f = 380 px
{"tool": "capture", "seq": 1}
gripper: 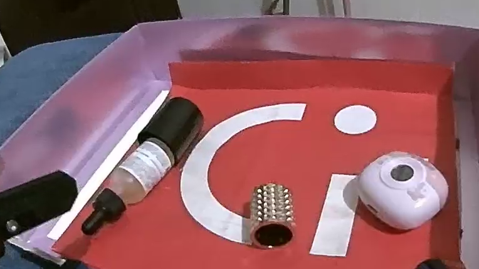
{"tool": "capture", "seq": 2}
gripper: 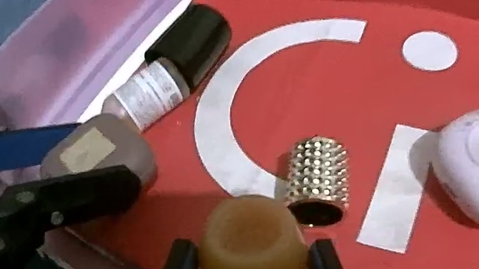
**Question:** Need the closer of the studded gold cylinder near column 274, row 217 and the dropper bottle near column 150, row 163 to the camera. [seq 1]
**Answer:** Of the studded gold cylinder near column 274, row 217 and the dropper bottle near column 150, row 163, the camera is closer to the studded gold cylinder.

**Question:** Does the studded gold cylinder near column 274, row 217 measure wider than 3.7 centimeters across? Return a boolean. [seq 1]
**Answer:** false

